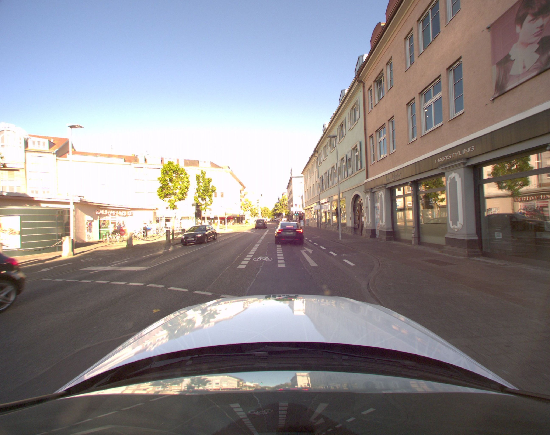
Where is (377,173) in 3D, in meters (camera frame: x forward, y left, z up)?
(12.80, -6.15, 2.61)

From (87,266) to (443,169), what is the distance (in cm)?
1535

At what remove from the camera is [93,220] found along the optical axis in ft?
68.0

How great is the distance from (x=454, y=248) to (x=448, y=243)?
1.14 ft

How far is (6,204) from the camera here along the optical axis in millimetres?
14395

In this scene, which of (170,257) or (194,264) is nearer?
(194,264)

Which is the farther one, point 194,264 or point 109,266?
point 109,266

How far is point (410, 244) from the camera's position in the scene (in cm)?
980

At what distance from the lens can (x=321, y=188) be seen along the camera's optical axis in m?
28.7

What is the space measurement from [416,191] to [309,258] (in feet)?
27.0

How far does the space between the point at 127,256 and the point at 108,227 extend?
15.2 m

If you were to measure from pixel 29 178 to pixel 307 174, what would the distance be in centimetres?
5753

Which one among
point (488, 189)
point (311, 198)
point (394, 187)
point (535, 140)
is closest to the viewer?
point (535, 140)

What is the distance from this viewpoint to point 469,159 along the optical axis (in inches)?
268

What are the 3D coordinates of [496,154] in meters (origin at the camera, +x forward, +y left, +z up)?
(5.95, -6.30, 1.76)

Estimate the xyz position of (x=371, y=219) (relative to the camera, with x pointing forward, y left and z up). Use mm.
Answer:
(13699, -6192, -197)

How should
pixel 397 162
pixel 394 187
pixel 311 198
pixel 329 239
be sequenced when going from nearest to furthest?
pixel 397 162 < pixel 394 187 < pixel 329 239 < pixel 311 198

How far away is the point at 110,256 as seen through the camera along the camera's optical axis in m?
11.3

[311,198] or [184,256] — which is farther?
[311,198]

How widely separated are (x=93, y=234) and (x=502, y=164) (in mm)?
29497

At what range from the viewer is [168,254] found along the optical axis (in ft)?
36.5

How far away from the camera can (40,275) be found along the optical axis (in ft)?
15.0

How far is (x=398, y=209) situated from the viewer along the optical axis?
1192 cm
